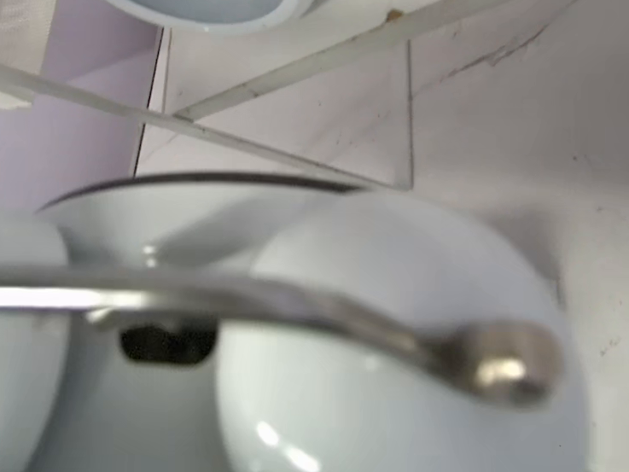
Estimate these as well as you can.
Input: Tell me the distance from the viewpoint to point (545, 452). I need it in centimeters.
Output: About 6.7 centimeters.
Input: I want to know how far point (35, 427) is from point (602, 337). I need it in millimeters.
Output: About 257 millimeters.
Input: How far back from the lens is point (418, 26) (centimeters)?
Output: About 15.4 centimeters.
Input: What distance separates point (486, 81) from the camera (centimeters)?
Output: About 31.9 centimeters.
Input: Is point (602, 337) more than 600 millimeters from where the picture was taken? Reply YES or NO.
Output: NO.
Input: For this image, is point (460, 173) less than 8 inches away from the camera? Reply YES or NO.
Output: NO.
